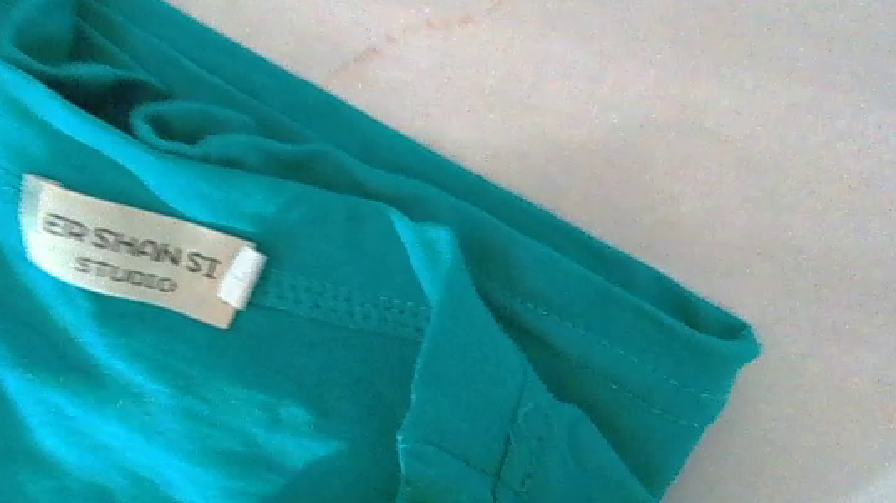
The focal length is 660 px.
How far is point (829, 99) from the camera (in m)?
0.11
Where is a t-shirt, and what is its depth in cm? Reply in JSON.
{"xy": [79, 450], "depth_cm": 13.5}
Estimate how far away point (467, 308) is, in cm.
11.1
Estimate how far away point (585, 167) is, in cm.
12.3
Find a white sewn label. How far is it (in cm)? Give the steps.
Location: (112, 249)
Edge pixels: (21, 221), (251, 289)
Size in the image = √((251 − 21)² + (289 − 221)²) = 240 px
Physical size ≈ 4.0 cm
Depth = focal length × physical size / size in the image = 660 × 4.0 / 240 = 11.0 cm
